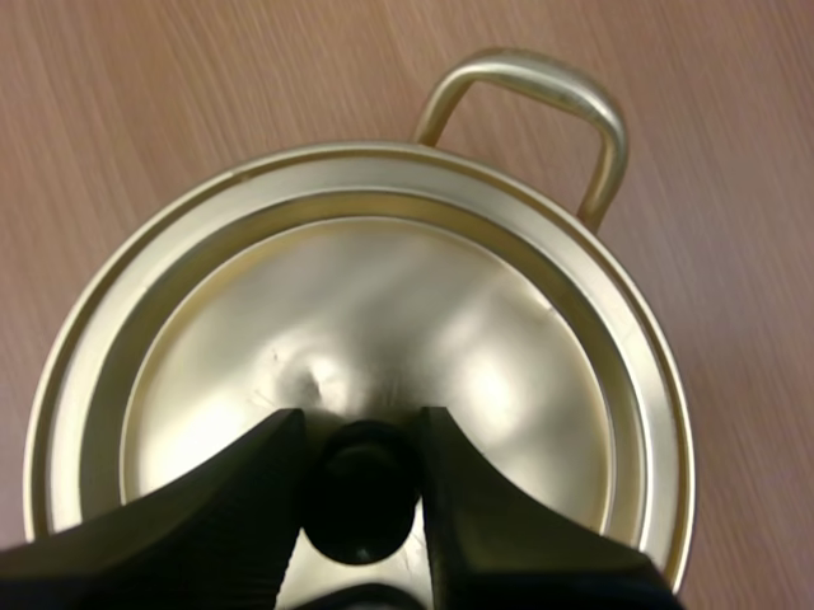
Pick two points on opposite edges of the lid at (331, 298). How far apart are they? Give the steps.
Actual size: about 13.9 cm
Edges: (94, 280), (657, 324)
Size in the image = sqrt((657 - 94)^2 + (324 - 280)^2) = 565 px
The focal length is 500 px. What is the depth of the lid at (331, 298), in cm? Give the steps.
Depth = focal length * actual size / size in the image = 500 * 13.9 / 565 = 12.3 cm
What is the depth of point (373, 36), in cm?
18.7
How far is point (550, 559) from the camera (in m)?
0.05
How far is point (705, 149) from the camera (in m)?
0.19
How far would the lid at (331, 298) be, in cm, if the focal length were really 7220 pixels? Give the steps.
Depth = focal length * actual size / size in the image = 7220 * 13.9 / 565 = 177.6 cm
